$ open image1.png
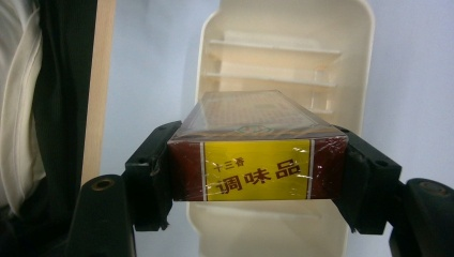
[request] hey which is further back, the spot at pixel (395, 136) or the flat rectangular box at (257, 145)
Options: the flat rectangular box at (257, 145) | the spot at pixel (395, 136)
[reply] the spot at pixel (395, 136)
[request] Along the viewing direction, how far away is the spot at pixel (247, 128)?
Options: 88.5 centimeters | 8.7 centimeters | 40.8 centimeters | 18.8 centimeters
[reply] 8.7 centimeters
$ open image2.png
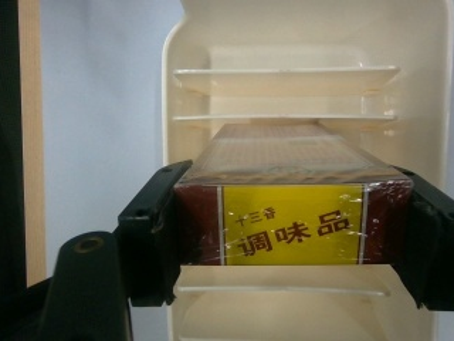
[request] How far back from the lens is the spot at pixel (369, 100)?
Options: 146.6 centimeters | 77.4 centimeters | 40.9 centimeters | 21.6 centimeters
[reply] 21.6 centimeters
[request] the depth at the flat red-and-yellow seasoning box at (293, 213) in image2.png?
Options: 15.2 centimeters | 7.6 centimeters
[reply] 7.6 centimeters
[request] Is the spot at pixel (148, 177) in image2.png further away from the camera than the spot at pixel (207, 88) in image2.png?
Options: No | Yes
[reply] Yes
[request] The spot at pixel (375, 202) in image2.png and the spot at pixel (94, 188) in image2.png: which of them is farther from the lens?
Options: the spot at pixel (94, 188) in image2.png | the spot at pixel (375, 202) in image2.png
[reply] the spot at pixel (94, 188) in image2.png
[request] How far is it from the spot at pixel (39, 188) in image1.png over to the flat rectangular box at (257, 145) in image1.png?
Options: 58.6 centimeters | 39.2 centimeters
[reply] 39.2 centimeters
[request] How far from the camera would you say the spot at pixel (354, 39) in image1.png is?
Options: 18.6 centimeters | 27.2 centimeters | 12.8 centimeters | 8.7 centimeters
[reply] 27.2 centimeters
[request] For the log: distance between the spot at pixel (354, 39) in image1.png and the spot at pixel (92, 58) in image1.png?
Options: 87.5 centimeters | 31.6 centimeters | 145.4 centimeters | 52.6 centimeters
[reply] 31.6 centimeters
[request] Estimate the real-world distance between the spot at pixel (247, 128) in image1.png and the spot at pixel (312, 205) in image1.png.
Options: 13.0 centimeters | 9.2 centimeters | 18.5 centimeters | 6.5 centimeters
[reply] 18.5 centimeters
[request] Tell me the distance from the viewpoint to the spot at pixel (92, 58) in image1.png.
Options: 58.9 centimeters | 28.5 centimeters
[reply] 28.5 centimeters
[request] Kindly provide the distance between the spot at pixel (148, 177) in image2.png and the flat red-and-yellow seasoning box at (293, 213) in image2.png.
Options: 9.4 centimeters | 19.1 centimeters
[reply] 19.1 centimeters
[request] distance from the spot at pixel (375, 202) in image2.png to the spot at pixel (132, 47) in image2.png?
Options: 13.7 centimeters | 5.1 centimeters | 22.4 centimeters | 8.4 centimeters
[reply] 22.4 centimeters
